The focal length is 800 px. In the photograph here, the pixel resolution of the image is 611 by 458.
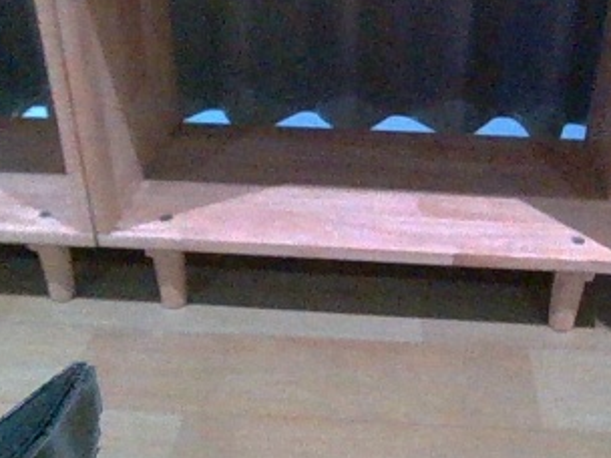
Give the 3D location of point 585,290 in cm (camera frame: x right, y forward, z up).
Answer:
(33.9, 95.1, -7.4)

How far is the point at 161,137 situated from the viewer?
105.1cm

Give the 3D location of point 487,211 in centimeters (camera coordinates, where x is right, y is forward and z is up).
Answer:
(22.0, 95.6, 2.1)

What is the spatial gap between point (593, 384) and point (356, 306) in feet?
0.914

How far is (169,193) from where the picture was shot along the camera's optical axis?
1005 millimetres

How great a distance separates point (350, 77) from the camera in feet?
3.526

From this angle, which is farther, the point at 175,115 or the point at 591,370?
the point at 175,115

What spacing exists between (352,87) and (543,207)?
1.006 ft

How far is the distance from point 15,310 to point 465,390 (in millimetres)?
526

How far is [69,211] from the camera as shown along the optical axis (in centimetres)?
95.7

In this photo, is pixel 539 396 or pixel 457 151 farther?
pixel 457 151

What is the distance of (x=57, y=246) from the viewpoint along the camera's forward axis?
960mm

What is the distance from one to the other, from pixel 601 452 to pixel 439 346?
0.670 feet

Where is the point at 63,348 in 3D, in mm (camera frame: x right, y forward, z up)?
(-266, 902, -132)

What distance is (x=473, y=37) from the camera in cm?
103.1

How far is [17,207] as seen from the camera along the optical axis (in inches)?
38.09

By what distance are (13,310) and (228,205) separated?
278mm

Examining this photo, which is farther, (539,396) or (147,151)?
(147,151)

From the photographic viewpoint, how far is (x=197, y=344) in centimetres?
90.1

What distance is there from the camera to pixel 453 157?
3.427ft

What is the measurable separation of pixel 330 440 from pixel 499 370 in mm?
205
